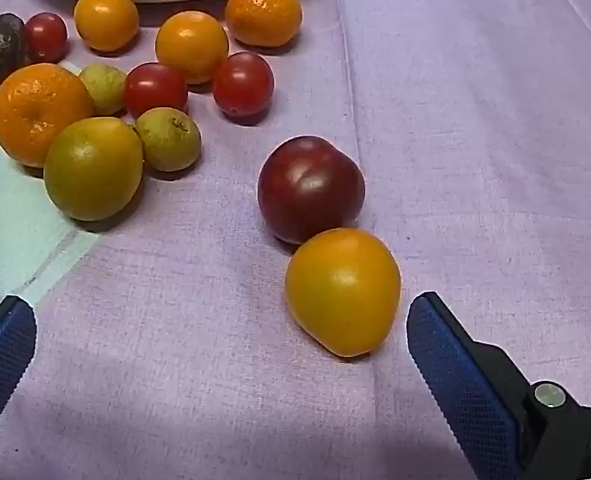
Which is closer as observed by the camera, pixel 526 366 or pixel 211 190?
pixel 526 366

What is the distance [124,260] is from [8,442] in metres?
0.08

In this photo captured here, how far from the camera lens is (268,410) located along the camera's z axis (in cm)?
14.2

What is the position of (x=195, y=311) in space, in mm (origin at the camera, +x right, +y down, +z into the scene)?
(-34, 25, 157)

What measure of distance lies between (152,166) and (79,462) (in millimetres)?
117

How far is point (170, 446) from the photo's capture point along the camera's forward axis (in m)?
0.13

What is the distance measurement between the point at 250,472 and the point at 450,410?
0.221 feet

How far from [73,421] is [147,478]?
0.03m

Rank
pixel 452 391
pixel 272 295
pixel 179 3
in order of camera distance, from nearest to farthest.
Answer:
pixel 452 391, pixel 272 295, pixel 179 3

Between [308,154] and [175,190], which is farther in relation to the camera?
[175,190]

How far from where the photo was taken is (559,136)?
0.748ft

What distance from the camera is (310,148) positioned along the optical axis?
6.34 inches

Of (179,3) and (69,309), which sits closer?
(69,309)

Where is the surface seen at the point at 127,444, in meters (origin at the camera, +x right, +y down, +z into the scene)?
(-0.050, 0.066, 0.129)

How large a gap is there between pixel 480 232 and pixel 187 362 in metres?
0.13

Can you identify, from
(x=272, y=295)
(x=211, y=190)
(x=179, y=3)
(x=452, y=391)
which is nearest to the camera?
(x=452, y=391)

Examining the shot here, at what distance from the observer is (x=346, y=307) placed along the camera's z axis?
138 mm

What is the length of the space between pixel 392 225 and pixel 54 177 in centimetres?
13.3

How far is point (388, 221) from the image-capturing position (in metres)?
0.19

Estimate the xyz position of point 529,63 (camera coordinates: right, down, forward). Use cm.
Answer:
(16.1, -10.9, 26.4)

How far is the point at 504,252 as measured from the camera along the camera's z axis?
0.602 ft

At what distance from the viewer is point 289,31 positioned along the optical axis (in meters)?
0.23

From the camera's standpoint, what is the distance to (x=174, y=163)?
0.588ft
